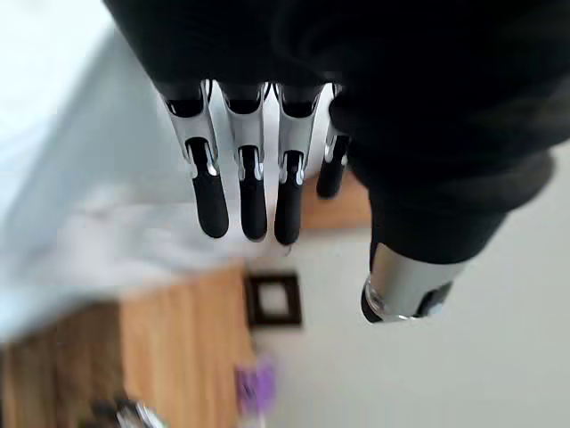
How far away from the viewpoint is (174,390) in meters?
0.533

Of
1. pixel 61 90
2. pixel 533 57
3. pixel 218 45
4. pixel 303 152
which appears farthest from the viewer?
pixel 61 90

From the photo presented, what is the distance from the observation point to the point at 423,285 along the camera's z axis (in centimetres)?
12.2

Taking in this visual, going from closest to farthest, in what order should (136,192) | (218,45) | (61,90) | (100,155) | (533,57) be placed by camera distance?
(533,57), (218,45), (61,90), (100,155), (136,192)

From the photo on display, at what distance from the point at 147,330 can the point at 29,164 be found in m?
0.378

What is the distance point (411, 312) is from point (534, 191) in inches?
3.68

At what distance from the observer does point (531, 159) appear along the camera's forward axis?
66 millimetres

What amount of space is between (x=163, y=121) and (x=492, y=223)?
0.276 m

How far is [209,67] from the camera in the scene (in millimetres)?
74

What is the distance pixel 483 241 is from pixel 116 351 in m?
0.524

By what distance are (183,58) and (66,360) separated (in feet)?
2.032

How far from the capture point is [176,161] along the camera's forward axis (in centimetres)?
29.2

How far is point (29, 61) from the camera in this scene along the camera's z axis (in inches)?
6.59

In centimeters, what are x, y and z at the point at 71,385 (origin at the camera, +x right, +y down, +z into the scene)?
(-37.8, 26.9, 47.9)

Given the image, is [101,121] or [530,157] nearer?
[530,157]

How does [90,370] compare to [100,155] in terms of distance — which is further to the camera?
[90,370]

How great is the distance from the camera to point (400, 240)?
96mm

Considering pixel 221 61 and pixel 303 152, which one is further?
pixel 303 152

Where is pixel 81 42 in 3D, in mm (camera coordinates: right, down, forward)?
(-146, -130, 193)

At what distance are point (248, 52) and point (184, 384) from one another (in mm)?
637

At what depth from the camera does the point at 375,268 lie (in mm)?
131

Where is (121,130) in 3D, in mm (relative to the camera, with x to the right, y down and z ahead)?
(-139, -82, 230)

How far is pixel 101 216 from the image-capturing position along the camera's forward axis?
11.10 inches
